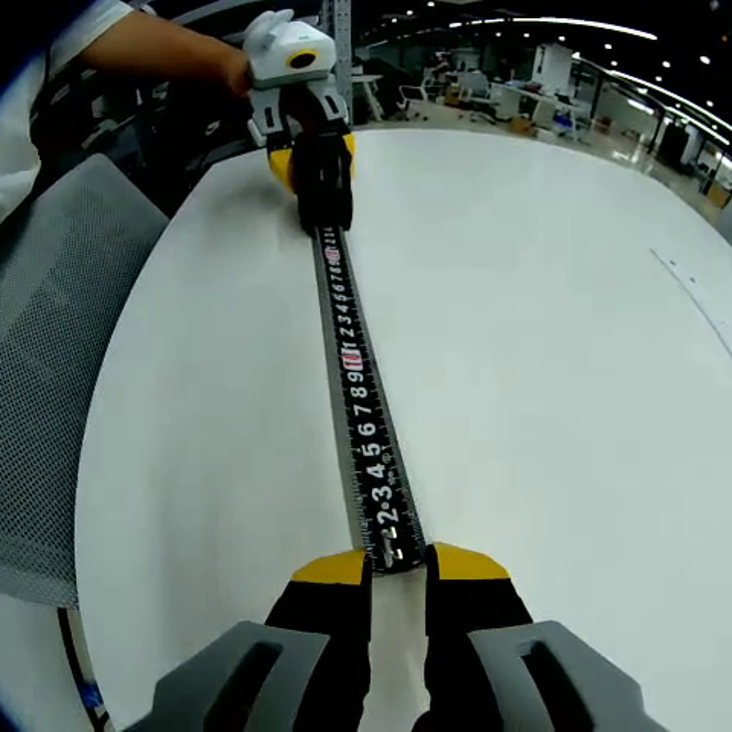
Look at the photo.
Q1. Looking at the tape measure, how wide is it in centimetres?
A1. Approximately 2.6 cm

